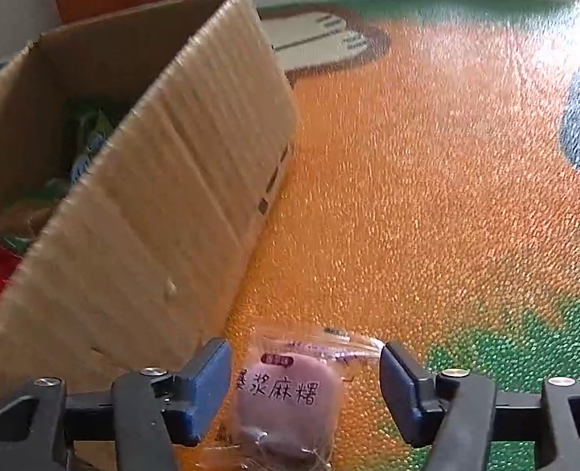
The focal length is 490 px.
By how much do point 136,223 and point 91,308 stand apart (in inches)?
1.15

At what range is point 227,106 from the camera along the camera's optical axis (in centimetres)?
18.2

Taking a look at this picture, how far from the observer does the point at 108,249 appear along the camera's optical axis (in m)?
0.130

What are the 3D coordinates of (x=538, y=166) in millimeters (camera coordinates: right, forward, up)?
(126, 227, 35)

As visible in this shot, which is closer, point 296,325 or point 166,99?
point 166,99

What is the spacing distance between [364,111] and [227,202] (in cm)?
13.8

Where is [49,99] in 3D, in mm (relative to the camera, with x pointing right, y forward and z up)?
(-150, 274, 85)

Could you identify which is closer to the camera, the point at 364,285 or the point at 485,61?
the point at 364,285

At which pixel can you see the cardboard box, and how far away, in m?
(128,219), 0.137 m

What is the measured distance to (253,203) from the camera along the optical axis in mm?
205

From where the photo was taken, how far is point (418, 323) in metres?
0.191

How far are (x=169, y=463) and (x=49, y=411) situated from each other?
2.7 cm

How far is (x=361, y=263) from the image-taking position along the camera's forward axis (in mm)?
217

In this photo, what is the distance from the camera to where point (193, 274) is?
0.167 metres

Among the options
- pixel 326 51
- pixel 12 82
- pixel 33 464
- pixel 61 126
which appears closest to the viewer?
pixel 33 464

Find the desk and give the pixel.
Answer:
(452, 167)

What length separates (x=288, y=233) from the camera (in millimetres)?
238

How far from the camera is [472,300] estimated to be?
19.1 centimetres

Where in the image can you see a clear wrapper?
(287, 400)

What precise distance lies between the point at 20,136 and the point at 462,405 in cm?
27.3
